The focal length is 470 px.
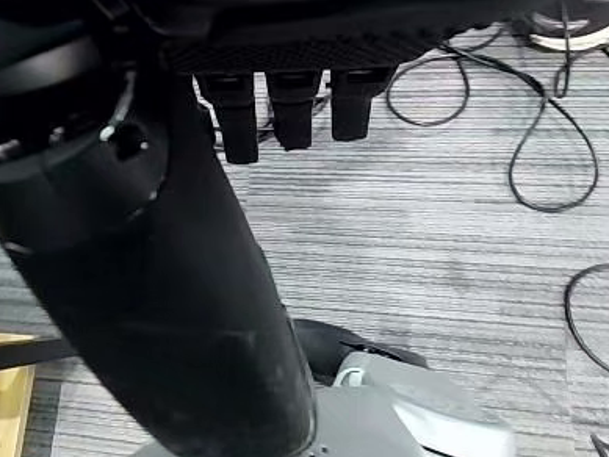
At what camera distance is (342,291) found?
2.104 ft

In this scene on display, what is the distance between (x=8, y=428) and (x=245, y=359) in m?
0.563

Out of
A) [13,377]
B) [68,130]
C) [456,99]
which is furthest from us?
[456,99]

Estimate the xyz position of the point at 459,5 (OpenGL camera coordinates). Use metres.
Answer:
(0.017, 0.024, -0.053)

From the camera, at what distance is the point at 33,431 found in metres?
0.650

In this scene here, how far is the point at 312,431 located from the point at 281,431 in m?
0.021

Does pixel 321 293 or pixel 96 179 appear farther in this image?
pixel 321 293

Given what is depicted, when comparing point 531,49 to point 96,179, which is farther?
point 531,49

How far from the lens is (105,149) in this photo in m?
0.059

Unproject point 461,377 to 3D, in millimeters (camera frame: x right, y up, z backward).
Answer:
(184, -176, -617)

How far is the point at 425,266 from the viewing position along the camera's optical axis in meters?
0.641

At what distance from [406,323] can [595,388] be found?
21.4 centimetres

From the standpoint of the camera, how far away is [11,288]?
68.1 cm

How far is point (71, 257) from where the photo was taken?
0.215 ft

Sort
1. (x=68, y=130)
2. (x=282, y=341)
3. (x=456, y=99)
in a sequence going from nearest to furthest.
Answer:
(x=68, y=130), (x=282, y=341), (x=456, y=99)

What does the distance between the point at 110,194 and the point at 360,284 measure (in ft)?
1.943

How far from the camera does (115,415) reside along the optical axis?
64.6 cm

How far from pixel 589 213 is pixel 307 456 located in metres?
0.597

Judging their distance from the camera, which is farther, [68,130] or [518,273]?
[518,273]

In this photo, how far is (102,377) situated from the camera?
8.9 cm

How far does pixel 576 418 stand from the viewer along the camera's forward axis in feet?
1.984

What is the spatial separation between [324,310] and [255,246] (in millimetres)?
551

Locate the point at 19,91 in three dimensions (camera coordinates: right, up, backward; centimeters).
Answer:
(-3.7, 1.8, -5.7)
